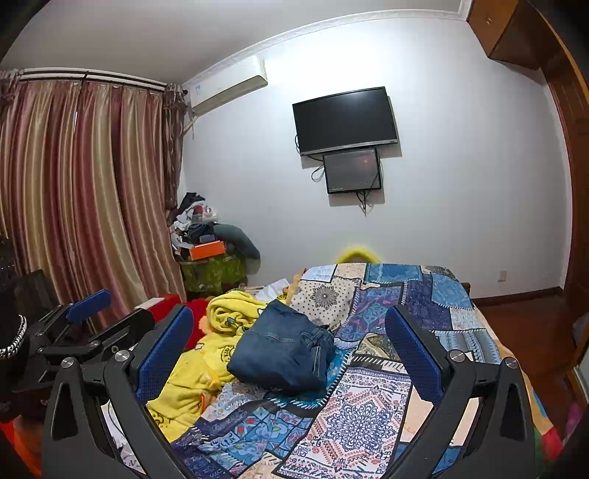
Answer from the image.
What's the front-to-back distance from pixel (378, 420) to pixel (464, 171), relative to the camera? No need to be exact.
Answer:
86 cm
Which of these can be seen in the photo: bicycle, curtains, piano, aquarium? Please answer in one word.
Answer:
Curtains
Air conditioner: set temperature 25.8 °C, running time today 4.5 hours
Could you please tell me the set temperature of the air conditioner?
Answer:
The air conditioner is set to 25.8 °C.
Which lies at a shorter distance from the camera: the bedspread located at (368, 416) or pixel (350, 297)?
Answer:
The bedspread located at (368, 416)
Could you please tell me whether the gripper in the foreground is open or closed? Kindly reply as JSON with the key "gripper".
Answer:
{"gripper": "open"}
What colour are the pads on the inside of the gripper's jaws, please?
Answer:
Dark blue
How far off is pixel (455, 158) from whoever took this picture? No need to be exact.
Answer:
116 cm
